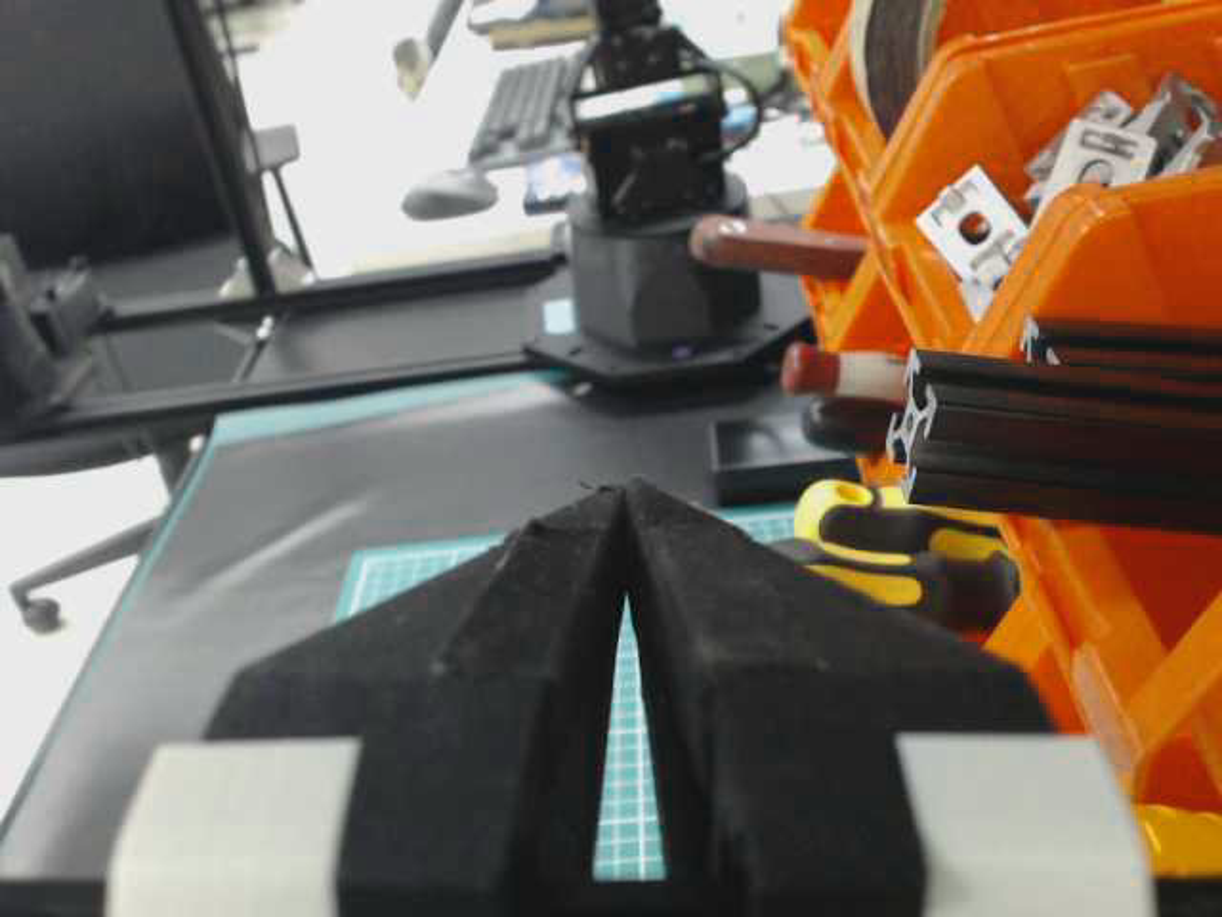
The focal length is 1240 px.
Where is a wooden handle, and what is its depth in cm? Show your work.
Location: (736, 243)
Edge pixels: (774, 272), (780, 225)
Apparent size = sqrt((780 - 774)^2 + (272 - 225)^2) = 47 px
Physical size: about 1.9 cm
Depth = focal length * physical size / apparent size = 1240 * 1.9 / 47 = 50.1 cm
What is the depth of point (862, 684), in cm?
7.7
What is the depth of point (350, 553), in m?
0.633
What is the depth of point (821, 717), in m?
0.074
